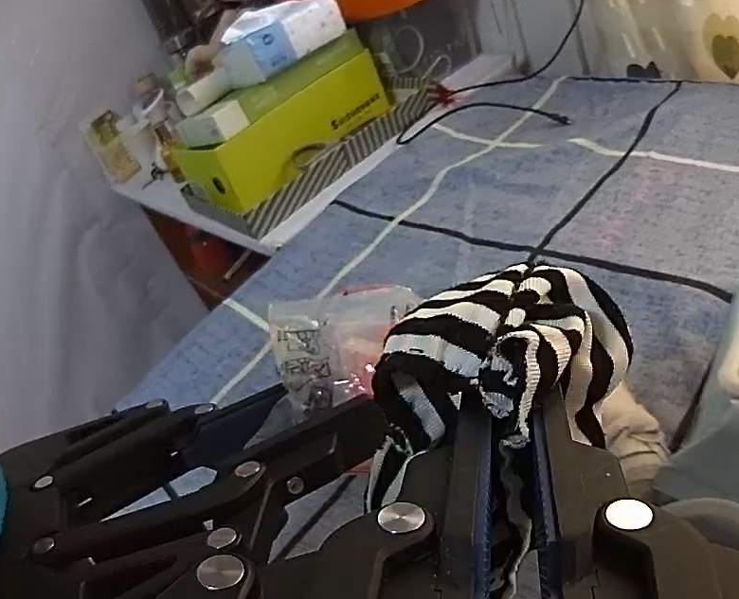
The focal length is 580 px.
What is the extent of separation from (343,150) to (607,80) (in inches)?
12.95

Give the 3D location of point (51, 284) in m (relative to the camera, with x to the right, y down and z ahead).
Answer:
(-0.699, -0.017, 1.134)

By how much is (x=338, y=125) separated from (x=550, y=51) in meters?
0.33

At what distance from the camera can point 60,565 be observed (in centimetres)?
11.9

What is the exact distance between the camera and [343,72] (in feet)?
2.40

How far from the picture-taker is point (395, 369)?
121 millimetres

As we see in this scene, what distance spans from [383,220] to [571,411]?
0.46 metres

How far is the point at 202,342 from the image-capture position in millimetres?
534

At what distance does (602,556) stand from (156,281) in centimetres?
131.6

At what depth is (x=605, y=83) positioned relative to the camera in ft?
1.98

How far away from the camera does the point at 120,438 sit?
179 millimetres

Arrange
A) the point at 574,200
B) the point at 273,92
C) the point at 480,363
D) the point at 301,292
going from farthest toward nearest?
the point at 273,92 → the point at 301,292 → the point at 574,200 → the point at 480,363

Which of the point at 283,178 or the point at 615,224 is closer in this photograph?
the point at 615,224

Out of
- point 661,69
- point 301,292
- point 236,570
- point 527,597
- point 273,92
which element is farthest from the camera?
point 273,92

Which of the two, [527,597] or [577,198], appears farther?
[577,198]

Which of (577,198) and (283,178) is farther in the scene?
(283,178)

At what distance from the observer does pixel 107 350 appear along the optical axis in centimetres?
124.6

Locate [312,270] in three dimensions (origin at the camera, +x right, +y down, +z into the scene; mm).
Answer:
(-54, -27, 548)

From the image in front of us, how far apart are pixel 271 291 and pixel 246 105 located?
251mm

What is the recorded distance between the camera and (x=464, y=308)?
4.88 inches

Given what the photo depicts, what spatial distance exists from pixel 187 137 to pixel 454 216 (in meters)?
0.40

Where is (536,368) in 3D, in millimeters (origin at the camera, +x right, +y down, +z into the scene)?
(31, 13, 106)

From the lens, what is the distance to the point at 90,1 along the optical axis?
998mm
